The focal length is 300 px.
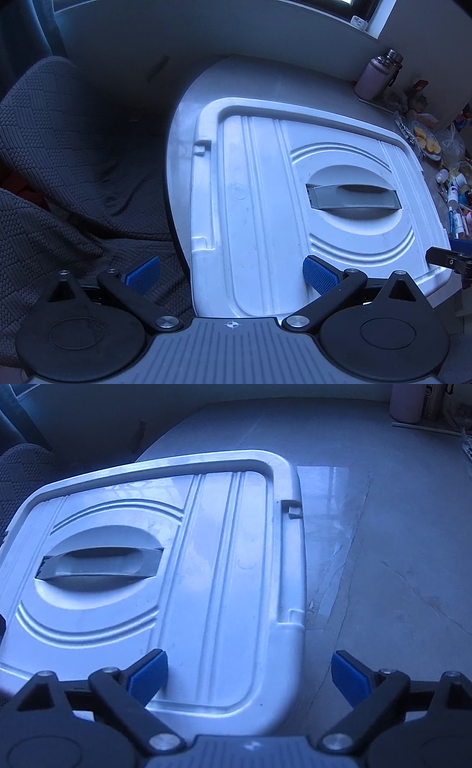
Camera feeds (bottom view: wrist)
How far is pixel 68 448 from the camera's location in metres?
0.86

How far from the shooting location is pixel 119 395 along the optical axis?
2.311ft

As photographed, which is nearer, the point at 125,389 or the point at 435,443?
the point at 435,443

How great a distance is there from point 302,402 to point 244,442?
23.7 cm

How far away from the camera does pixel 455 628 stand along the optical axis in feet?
0.91

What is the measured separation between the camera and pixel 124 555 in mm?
202

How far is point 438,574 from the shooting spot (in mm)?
326

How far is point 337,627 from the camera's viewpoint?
31.5 cm

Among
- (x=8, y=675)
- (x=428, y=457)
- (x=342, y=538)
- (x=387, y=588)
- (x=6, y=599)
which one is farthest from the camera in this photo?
(x=428, y=457)

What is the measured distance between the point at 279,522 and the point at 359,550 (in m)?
0.23

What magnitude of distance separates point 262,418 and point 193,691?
2.127 ft

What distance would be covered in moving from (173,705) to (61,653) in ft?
0.34

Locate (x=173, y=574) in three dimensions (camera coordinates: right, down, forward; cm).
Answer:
(-4.1, -0.1, 19.1)

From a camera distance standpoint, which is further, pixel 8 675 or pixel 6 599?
pixel 6 599

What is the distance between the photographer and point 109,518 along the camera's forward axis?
231 mm

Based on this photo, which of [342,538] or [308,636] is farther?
[342,538]

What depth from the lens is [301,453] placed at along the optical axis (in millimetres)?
510

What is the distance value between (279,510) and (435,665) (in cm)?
24.7

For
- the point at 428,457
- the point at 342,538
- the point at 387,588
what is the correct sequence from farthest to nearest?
the point at 428,457, the point at 342,538, the point at 387,588

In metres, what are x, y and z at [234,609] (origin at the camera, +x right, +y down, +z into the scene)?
(-0.001, 0.019, 0.168)

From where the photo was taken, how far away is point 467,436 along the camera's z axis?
45.9 centimetres

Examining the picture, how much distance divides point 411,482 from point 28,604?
1.830 ft

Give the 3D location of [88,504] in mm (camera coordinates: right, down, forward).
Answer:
(-138, -67, 247)
